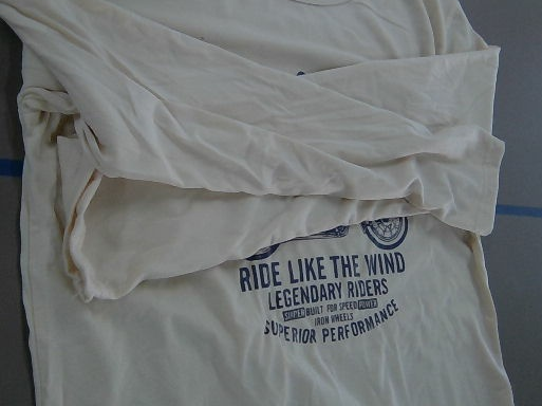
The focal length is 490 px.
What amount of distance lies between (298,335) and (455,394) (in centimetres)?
16.9

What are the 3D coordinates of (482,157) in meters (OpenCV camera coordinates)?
(0.195, -0.043, 0.460)

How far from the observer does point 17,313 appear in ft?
0.891

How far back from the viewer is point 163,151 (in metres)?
0.319

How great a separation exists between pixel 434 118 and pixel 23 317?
36.7cm

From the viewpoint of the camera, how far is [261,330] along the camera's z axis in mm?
341

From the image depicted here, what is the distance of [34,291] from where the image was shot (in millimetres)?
275

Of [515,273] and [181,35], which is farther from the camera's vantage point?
[515,273]

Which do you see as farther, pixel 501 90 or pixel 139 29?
pixel 501 90

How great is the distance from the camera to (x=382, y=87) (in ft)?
1.406

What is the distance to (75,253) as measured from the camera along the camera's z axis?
0.926 feet

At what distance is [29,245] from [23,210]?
0.020 metres

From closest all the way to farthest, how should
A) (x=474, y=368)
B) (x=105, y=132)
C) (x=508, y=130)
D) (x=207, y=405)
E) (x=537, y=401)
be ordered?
(x=105, y=132), (x=207, y=405), (x=474, y=368), (x=537, y=401), (x=508, y=130)

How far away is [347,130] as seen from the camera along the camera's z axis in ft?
1.319

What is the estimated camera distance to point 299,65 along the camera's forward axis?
0.396 m

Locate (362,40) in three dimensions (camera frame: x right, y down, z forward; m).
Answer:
(0.081, -0.144, 0.435)

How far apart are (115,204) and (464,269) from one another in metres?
0.319

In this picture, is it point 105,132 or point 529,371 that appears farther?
point 529,371

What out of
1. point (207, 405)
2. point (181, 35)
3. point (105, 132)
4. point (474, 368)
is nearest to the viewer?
point (105, 132)

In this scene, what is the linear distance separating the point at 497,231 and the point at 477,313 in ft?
0.287

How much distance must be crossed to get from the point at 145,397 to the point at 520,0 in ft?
1.894

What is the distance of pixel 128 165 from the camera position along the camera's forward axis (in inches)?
11.61

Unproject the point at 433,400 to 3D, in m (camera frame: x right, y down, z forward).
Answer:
(0.134, 0.162, 0.414)
